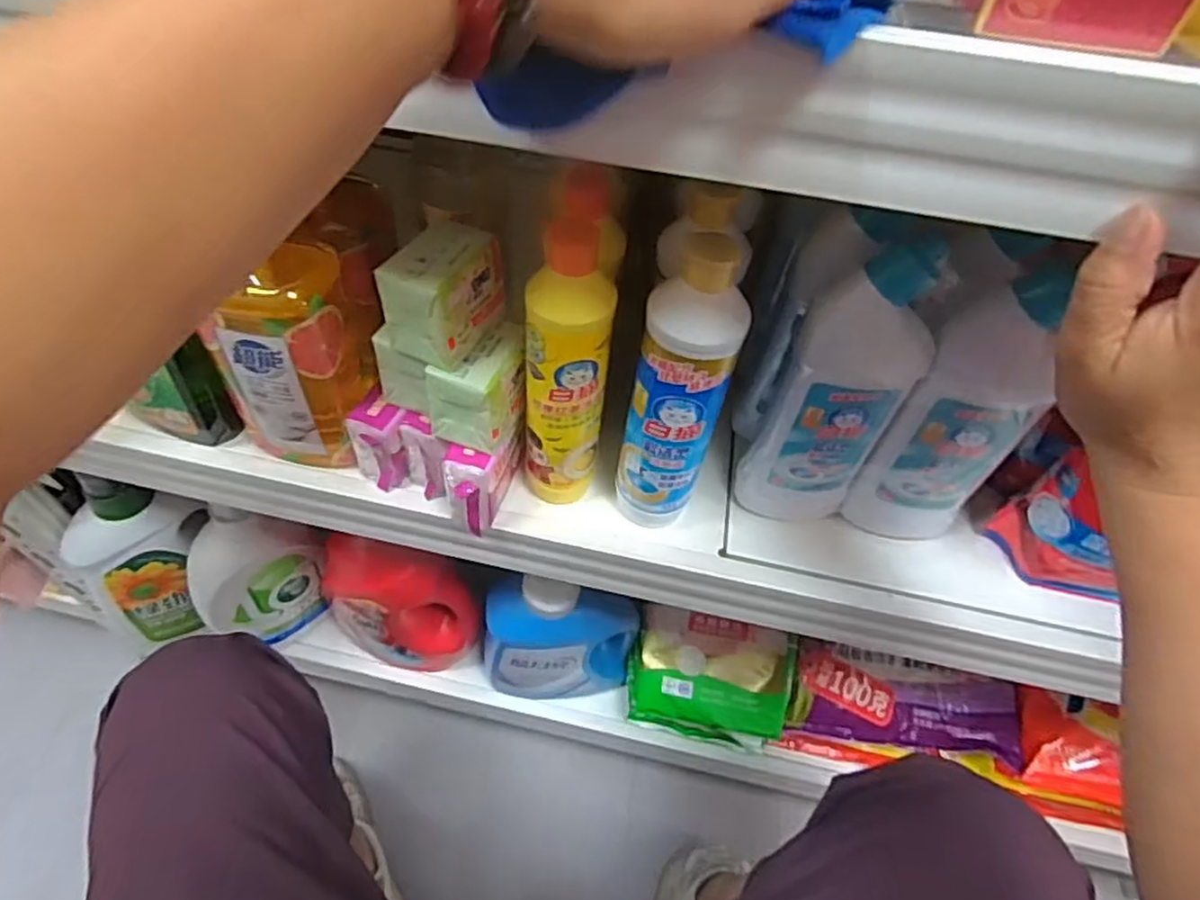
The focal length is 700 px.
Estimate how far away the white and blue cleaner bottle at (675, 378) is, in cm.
45.9
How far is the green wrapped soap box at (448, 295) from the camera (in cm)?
45.3
